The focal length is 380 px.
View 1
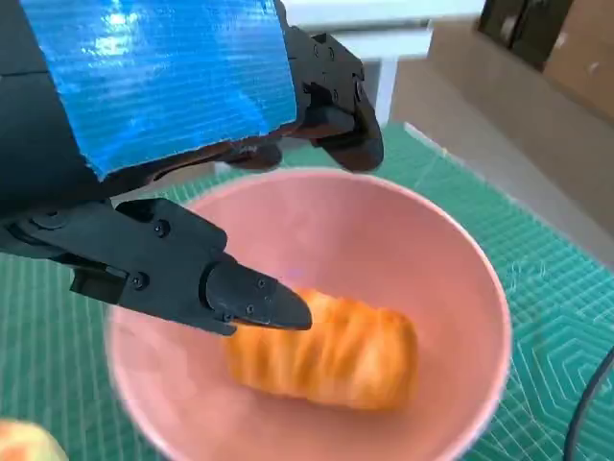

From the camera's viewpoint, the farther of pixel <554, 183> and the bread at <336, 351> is pixel <554, 183>.
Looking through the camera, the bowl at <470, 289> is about 0.2 meters away.
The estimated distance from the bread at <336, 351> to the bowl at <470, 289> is 0.1 meters.
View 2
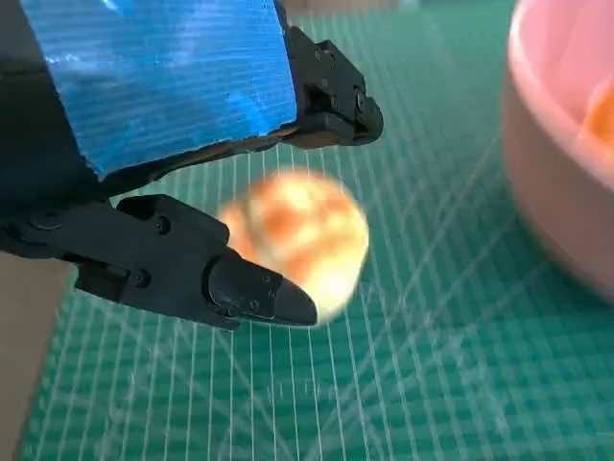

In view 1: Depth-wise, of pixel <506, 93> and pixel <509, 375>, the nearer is pixel <509, 375>.
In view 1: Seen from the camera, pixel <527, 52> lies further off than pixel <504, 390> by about 2.1 meters.
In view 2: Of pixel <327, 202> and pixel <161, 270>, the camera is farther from pixel <327, 202>.
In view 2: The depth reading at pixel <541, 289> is 0.2 meters.
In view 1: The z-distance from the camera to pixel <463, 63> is 2.5 meters.
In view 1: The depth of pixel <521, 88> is 2.3 meters.
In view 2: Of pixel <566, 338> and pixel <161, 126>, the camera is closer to pixel <161, 126>.
